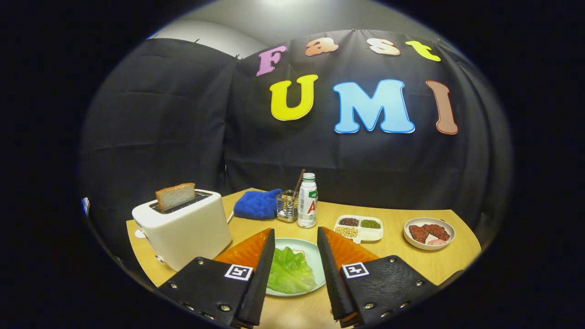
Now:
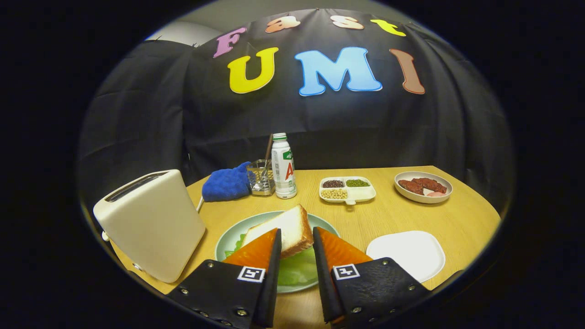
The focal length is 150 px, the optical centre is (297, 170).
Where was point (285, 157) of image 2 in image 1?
[310, 195]
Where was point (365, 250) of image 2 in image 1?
hidden
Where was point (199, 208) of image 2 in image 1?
[229, 220]
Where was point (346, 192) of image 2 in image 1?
[357, 231]
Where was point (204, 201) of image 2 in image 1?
[234, 215]
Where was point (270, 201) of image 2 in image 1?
[291, 227]
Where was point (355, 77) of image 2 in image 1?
[389, 117]
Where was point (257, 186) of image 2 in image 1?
[282, 213]
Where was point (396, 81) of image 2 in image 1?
[429, 120]
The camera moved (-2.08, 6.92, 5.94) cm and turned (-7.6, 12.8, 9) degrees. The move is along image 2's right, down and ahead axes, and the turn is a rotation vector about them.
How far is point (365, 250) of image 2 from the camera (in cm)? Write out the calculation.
In image 1: hidden, so can't triangulate
Depth ~ 19.4 cm
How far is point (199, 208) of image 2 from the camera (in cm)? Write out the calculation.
In image 1: (229, 220)
Lens distortion: too large to triangulate
Depth ~ 35.5 cm
